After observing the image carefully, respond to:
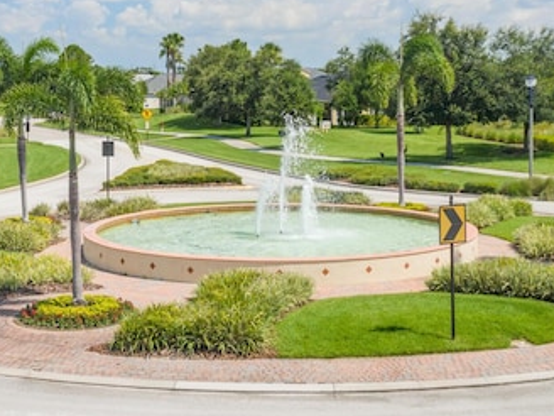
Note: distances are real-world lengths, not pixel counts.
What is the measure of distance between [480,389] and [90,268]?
13.1m

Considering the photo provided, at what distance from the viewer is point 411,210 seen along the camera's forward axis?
29.3 meters

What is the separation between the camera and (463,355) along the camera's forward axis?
1480 cm

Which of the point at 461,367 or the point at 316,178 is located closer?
the point at 461,367

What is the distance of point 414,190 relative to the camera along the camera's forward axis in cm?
4092

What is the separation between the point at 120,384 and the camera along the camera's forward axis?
1357 centimetres

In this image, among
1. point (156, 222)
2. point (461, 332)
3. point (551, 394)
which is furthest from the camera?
point (156, 222)

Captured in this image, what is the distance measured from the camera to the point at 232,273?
19.0m

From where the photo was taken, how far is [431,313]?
1697 cm

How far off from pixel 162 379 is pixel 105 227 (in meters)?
14.8

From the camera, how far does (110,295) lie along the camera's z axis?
19.7m

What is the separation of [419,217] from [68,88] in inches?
613

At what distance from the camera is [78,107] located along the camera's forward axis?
17.2 meters

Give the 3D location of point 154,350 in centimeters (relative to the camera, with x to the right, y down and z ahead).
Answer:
(-228, 265, 1514)

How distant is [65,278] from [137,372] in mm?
7604

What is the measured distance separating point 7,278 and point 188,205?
42.7ft

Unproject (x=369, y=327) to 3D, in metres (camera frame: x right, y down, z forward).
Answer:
(1.83, 2.36, 16.13)

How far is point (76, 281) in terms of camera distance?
1748 centimetres

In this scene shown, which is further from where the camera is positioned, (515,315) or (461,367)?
(515,315)

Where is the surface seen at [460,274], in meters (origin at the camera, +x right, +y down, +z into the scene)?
(4.37, 1.59, 19.36)

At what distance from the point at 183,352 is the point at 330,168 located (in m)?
34.3

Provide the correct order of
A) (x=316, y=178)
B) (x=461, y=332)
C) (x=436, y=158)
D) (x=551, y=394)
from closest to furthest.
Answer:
1. (x=551, y=394)
2. (x=461, y=332)
3. (x=316, y=178)
4. (x=436, y=158)

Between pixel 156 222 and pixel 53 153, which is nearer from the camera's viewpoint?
pixel 156 222
